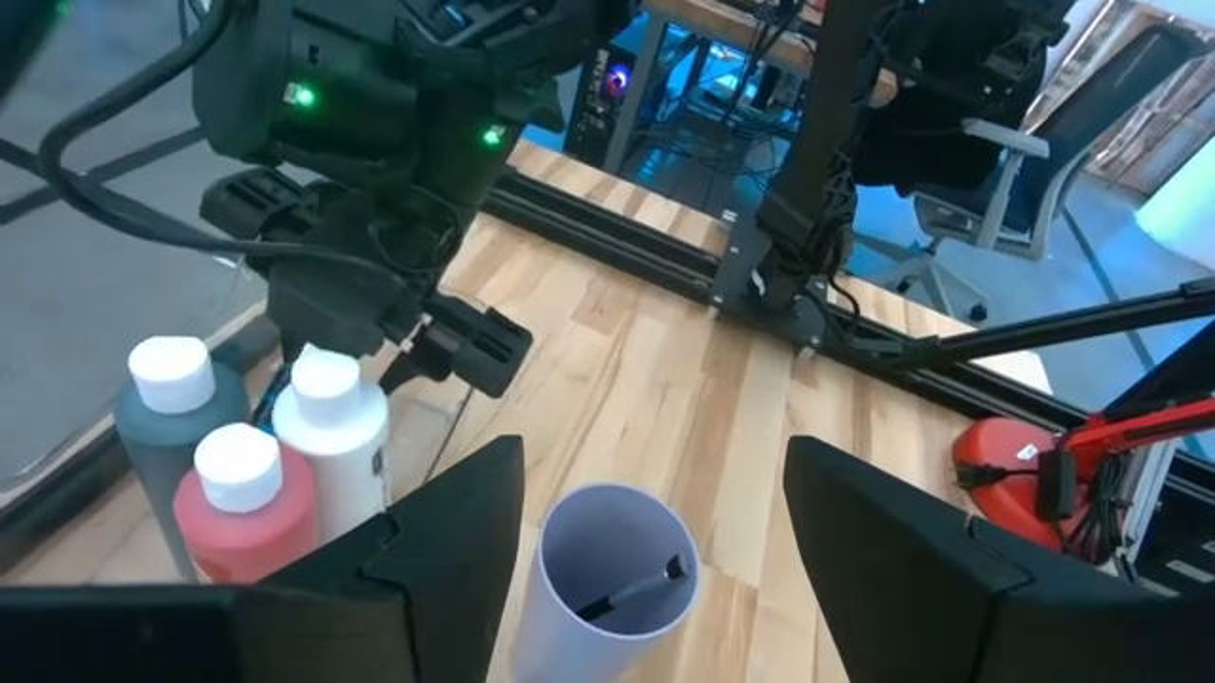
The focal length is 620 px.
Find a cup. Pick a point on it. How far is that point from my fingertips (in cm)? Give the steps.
Where the fingertips would meet: pixel (668, 454), depth ≈ 11.0 cm
Cup: pixel (614, 534), depth ≈ 31.9 cm
Forward = object depth - fingertip depth = 31.9 - 11.0 = 20.9 cm
Right of the fingertips ≈ -0.9 cm
Down from the fingertips ≈ 7.8 cm
Total distance = sqrt(forward^2 + right^2 + down^2) = sqrt(20.9^2 + (-0.9)^2 + 7.8^2) = 22.3 cm
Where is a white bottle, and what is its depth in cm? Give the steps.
Position in the image: (331, 408)
Opposite edges: (300, 452), (387, 415)
Apparent size = sqrt((387 - 300)^2 + (452 - 415)^2) = 95 px
Actual size ≈ 3.9 cm
Distance from the camera = focal length * actual size / apparent size = 620 * 3.9 / 95 = 25.5 cm
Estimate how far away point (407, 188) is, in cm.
28.3
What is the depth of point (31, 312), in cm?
139.5
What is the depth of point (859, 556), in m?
0.083
